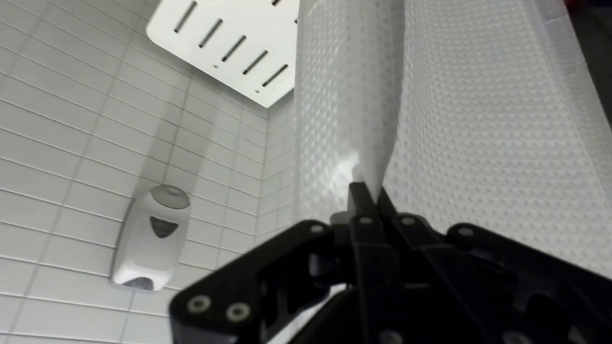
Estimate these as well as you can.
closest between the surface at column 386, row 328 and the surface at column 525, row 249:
The surface at column 386, row 328
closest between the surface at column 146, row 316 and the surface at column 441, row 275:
The surface at column 441, row 275
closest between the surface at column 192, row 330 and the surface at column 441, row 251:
The surface at column 192, row 330
